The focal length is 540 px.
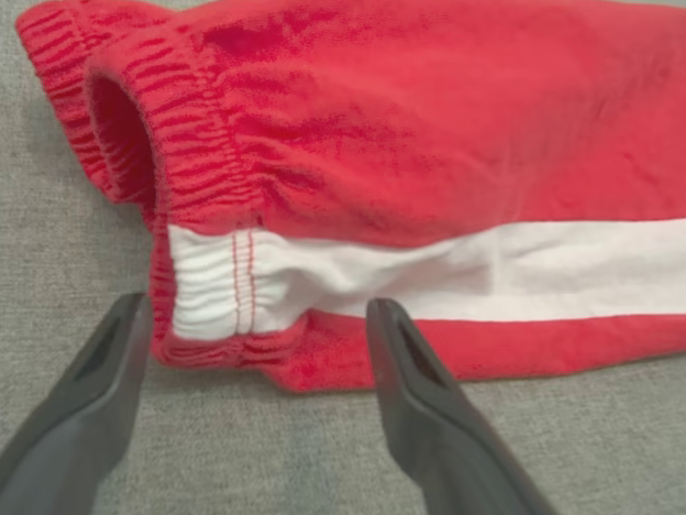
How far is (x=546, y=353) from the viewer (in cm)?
16.5

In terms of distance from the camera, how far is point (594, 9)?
0.569 feet

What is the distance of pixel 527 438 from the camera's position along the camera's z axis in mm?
154

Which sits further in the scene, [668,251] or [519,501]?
[668,251]

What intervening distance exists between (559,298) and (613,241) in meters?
0.03

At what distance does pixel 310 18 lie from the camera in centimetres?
12.1

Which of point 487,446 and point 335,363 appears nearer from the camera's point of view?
point 487,446

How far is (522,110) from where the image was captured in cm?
14.2

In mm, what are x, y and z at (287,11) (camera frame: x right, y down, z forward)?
(-12, -53, 118)

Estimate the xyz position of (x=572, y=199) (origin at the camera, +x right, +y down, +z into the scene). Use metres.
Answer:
(0.069, -0.017, 0.178)

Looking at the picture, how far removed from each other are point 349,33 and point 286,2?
0.02 meters

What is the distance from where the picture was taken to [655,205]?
190 mm

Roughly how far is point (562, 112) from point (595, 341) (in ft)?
0.22

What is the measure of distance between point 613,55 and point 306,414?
0.14 metres

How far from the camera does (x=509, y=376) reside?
0.16m

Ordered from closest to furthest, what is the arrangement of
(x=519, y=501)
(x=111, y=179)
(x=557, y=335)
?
(x=519, y=501)
(x=111, y=179)
(x=557, y=335)

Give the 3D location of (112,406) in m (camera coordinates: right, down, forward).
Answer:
(-0.034, 0.022, 0.076)

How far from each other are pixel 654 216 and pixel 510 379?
7.4 centimetres

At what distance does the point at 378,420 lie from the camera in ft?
0.46

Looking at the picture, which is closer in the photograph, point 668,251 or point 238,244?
point 238,244

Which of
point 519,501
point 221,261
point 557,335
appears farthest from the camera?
point 557,335

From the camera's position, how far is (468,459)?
75 millimetres

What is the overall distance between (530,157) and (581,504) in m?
0.09
